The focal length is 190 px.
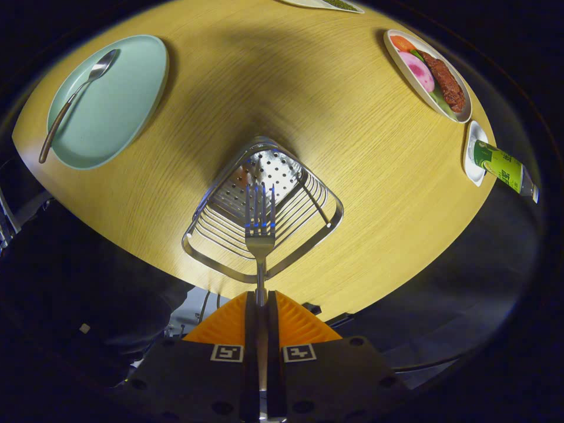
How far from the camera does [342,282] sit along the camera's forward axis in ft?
1.020

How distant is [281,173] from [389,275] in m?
0.318

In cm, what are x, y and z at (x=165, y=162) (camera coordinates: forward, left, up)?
(17.8, 12.6, 6.4)

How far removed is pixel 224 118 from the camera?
0.542 ft

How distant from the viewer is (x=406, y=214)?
0.828 ft

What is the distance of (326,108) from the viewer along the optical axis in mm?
171

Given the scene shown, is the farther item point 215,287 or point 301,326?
point 215,287

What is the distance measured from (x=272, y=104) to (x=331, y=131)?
0.224 feet

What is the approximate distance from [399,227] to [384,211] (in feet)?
0.177

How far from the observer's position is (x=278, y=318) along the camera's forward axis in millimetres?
99

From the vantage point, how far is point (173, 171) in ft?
0.604

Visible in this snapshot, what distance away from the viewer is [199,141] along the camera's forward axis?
0.569 feet

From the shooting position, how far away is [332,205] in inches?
8.98

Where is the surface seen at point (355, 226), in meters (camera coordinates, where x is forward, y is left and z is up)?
(0.250, -0.100, -0.022)

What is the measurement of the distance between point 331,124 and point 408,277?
40.6 cm

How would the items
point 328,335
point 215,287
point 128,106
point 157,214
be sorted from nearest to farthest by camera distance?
point 328,335, point 128,106, point 157,214, point 215,287

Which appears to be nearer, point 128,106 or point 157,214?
point 128,106
